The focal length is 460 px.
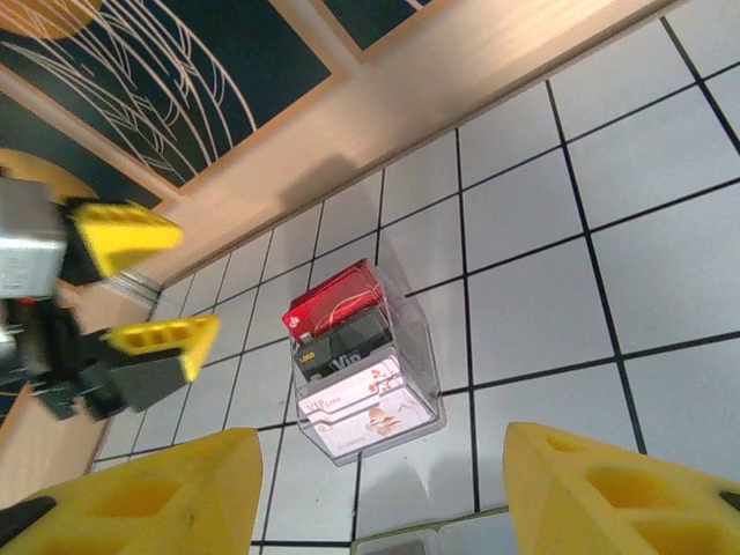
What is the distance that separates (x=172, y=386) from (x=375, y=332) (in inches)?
5.81

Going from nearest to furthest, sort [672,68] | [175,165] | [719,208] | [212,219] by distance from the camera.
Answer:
1. [719,208]
2. [672,68]
3. [175,165]
4. [212,219]

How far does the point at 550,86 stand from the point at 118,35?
17.93 inches

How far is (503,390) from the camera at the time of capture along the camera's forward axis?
31.3 centimetres

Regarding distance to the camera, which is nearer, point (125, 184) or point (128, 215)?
point (128, 215)

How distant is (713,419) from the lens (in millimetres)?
231

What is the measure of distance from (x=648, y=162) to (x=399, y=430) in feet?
0.874

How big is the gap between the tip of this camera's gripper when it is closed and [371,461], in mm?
280

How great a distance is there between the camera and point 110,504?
0.066m

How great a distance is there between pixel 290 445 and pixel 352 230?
0.798 feet

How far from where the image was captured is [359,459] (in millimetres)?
360

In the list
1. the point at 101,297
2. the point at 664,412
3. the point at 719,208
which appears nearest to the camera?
the point at 664,412

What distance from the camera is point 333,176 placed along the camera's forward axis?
618 millimetres

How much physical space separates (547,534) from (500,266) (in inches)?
12.24

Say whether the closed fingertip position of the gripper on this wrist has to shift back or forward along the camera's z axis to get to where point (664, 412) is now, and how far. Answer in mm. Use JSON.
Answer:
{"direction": "forward", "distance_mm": 153}

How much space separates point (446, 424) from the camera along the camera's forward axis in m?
0.327

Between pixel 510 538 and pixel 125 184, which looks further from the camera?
pixel 125 184

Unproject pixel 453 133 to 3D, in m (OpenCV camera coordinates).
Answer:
(0.092, -0.162, 0.497)

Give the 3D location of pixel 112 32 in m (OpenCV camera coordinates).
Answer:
(-0.277, -0.269, 0.487)

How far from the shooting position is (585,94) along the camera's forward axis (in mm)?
401

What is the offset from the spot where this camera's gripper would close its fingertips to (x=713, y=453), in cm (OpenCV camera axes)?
(16.9, 5.1, 13.2)

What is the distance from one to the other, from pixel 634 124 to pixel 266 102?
388mm

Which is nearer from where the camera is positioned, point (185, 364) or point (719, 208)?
point (185, 364)

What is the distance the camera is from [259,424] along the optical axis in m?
0.460

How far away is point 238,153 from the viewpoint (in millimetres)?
604

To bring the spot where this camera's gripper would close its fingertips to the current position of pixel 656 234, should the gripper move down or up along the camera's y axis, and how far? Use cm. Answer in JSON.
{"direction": "up", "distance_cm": 6.6}

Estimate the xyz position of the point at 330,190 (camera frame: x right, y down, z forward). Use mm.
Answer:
(-55, -129, 638)
